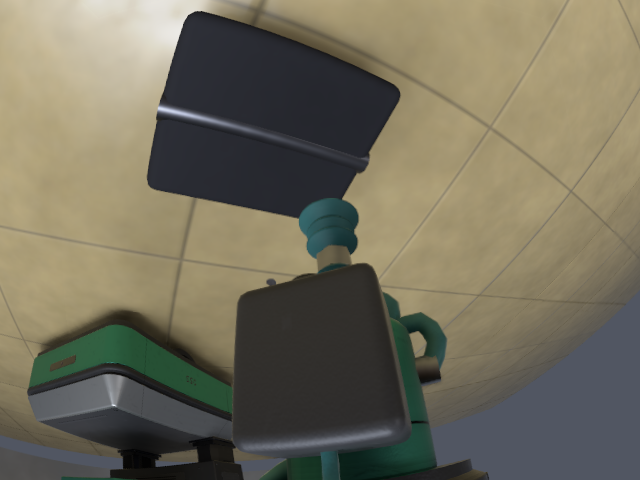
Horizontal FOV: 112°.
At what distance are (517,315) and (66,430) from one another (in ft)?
6.221

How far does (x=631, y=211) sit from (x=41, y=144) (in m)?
2.072

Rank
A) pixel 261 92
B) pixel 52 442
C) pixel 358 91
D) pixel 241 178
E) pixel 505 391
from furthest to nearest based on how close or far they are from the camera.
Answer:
1. pixel 505 391
2. pixel 52 442
3. pixel 241 178
4. pixel 358 91
5. pixel 261 92

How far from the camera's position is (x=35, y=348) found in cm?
74.9

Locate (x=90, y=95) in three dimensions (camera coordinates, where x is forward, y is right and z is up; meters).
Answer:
(0.379, -0.348, 0.219)

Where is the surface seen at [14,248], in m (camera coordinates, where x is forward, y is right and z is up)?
(0.504, -0.676, -0.019)

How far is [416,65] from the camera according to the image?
18.80 inches

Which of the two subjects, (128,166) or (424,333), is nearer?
(424,333)

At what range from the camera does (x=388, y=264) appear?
32.58 inches

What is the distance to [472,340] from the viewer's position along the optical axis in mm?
1432

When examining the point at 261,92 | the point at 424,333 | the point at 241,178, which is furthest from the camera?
the point at 241,178

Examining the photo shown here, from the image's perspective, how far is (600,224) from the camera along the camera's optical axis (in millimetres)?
1036

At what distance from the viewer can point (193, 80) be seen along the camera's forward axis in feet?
0.941

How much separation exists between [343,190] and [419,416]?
379mm

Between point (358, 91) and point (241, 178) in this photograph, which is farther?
point (241, 178)

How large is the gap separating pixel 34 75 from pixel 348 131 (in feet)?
1.596

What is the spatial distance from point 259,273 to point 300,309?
0.690 metres

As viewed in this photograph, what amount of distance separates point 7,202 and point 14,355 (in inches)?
29.25

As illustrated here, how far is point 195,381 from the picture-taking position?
84.0cm

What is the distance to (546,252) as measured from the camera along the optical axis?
103.6 centimetres

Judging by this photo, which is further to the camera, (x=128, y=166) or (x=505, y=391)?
(x=505, y=391)

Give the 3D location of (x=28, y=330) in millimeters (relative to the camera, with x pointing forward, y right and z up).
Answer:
(685, -876, -272)

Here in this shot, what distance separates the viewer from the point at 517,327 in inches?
60.45
